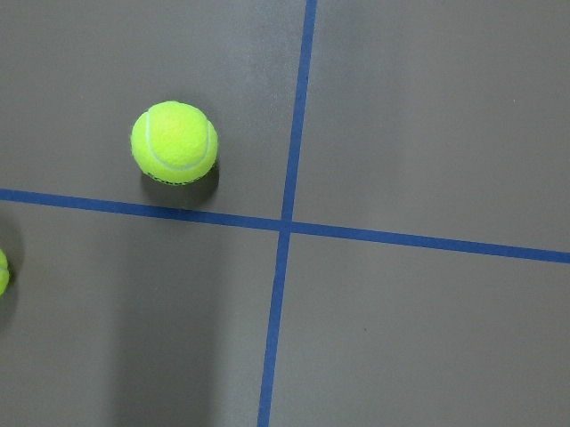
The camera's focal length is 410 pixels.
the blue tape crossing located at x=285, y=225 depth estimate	0.373 m
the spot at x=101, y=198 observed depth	0.368 m
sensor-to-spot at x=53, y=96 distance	0.373 m
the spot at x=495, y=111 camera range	0.391 m
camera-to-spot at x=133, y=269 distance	0.364 m
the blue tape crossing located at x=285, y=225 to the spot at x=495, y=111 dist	0.228 m
